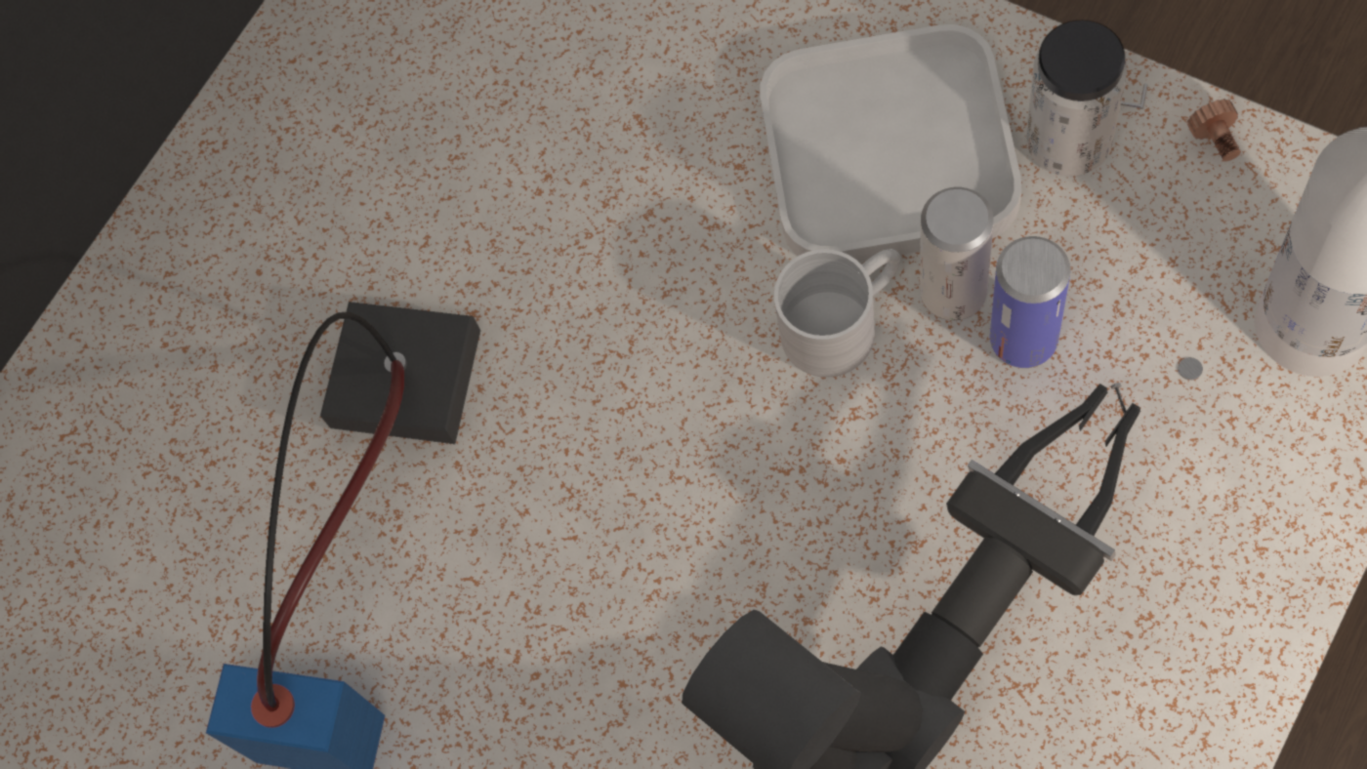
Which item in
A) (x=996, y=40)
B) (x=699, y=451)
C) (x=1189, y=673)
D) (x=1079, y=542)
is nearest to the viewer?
(x=1079, y=542)

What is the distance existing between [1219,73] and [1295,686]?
1.125 m

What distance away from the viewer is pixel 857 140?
5.239 ft

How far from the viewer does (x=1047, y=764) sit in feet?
4.588

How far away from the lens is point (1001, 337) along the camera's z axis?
4.833ft

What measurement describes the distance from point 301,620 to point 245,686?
142mm

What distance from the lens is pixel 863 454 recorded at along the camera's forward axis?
1.500 m

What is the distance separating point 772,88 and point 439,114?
284 mm

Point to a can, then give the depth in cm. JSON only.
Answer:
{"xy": [1028, 301], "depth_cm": 139.0}

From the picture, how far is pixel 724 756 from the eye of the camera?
56.14 inches

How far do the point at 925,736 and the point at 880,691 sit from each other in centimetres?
11.8

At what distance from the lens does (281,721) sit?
52.96 inches

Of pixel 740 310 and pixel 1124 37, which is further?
pixel 1124 37

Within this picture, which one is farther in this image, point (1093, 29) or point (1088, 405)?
point (1093, 29)

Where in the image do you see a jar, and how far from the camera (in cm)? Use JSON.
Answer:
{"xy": [1075, 98], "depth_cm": 145.2}

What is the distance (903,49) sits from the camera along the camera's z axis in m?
1.619

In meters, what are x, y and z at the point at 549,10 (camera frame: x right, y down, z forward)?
(-0.116, -0.324, 1.679)

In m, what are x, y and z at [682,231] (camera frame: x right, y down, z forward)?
(-0.001, -0.125, 1.587)

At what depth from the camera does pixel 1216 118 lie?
1536 mm
